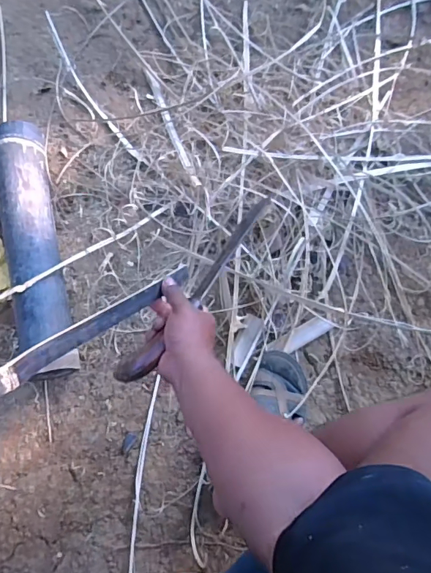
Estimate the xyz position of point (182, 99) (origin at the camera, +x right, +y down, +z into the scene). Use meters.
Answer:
(-0.070, -0.393, 0.944)

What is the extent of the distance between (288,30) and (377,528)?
110.0 centimetres

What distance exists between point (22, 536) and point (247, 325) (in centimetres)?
51.5

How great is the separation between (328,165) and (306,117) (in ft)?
0.46

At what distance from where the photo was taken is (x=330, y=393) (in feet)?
2.68

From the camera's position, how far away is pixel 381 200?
932 millimetres

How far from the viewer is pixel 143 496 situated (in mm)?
735

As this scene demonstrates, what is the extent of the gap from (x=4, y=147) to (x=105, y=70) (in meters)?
0.34

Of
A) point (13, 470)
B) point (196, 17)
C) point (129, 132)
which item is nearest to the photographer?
point (13, 470)

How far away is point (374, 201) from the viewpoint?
3.019 feet

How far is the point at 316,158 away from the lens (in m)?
0.84

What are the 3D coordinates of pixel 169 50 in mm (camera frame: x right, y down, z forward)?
(-106, -537, 1025)

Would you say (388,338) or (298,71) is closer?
(388,338)

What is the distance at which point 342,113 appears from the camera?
0.96 metres

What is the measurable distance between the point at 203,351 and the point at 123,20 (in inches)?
35.63

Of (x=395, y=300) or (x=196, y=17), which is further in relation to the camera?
(x=196, y=17)

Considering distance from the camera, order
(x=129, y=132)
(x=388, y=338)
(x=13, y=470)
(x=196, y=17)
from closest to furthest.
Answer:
1. (x=13, y=470)
2. (x=388, y=338)
3. (x=129, y=132)
4. (x=196, y=17)

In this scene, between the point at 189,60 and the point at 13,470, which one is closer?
the point at 13,470

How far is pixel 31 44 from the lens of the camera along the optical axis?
1.01 metres

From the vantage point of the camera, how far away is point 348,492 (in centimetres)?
31.1

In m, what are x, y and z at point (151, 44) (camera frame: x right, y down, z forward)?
(-0.148, -0.557, 1.032)

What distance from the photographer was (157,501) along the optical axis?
733 mm

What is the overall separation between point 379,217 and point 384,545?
28.96 inches
